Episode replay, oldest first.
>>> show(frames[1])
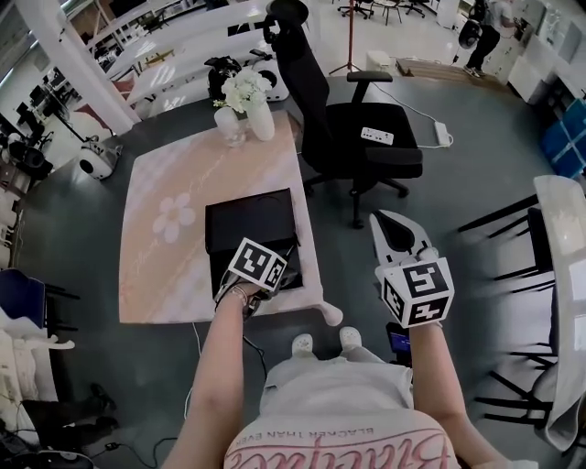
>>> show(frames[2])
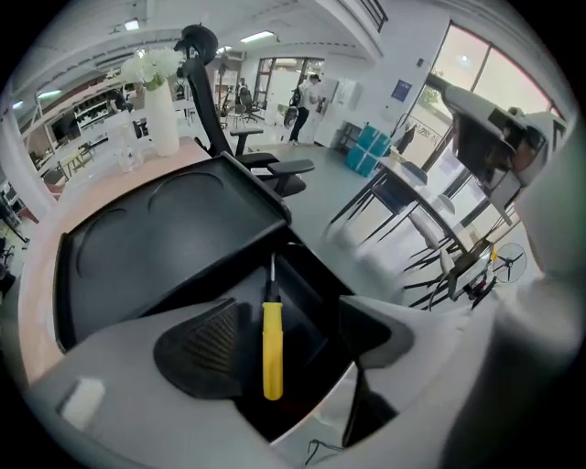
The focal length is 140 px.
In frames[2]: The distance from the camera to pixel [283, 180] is 0.6 m.
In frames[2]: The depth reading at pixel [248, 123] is 3.8 m.
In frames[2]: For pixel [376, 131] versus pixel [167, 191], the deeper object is pixel [376, 131].
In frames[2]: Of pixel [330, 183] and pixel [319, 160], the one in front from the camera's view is pixel [330, 183].
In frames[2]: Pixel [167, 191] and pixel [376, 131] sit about 3.1 m from each other.
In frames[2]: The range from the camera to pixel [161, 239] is 0.1 m.
